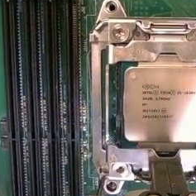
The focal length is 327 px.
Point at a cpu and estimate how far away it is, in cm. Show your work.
Pixel: (167, 105)
Edges: (166, 142), (168, 66)
Size in the image = sqrt((168 - 166)^2 + (142 - 66)^2) = 76 px
Real size ≈ 3.8 cm
Depth = focal length * real size / size in the image = 327 * 3.8 / 76 = 16.3 cm
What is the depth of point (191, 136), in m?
0.162
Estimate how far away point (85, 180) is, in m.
0.173
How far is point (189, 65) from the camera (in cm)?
15.7
